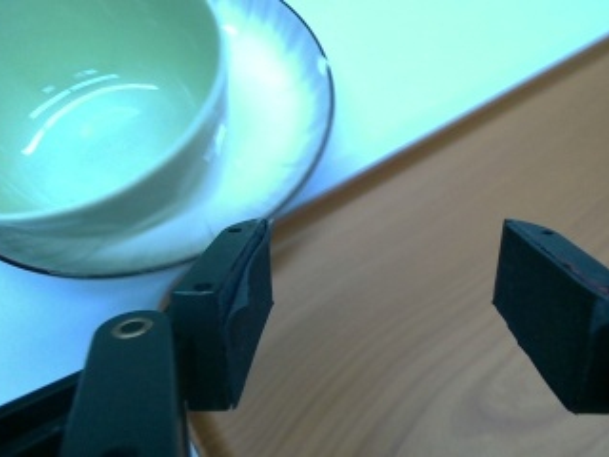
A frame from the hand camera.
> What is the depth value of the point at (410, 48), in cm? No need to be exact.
25 cm
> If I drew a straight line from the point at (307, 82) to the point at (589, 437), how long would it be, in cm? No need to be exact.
21 cm
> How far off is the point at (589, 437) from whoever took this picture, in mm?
166 mm
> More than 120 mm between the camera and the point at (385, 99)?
yes
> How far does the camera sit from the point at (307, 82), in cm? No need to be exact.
21 cm
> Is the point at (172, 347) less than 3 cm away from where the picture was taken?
no
